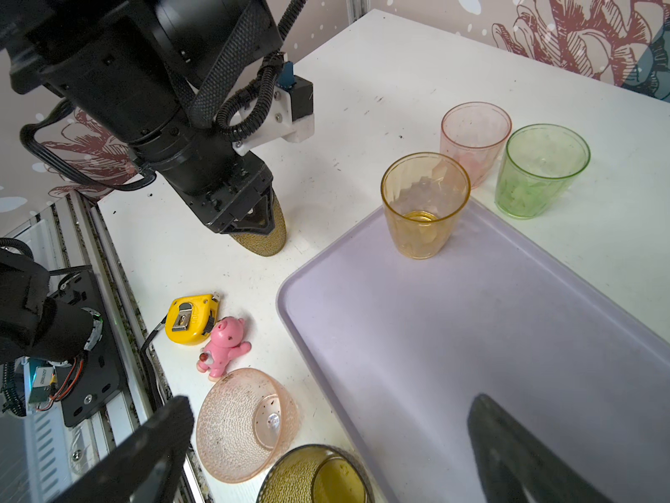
> Is the surface at x=517, y=18 nearer than 71 cm to the camera or not?
yes
> What is the distance between the camera and the surface at x=235, y=172 in cm? Round it.
approx. 22 cm
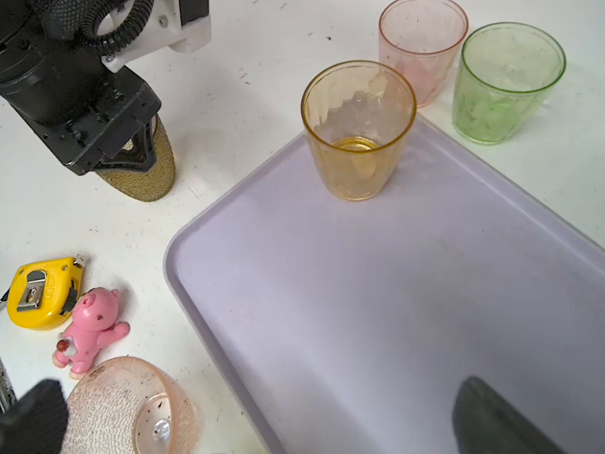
> Is the surface at x=301, y=229 nearer than 84 cm to the camera or not?
yes
> What is the distance between the camera and the surface at x=248, y=280 in cm? Round it.
approx. 34 cm
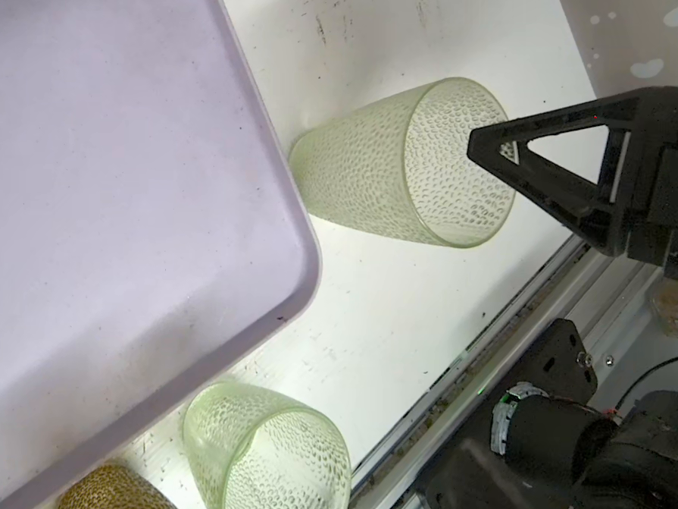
> Is the surface at x=645, y=237 nearer than 40 cm to the camera or not?
yes
> What is the distance between the camera and the surface at x=145, y=129 in cm? Round it.
approx. 28 cm
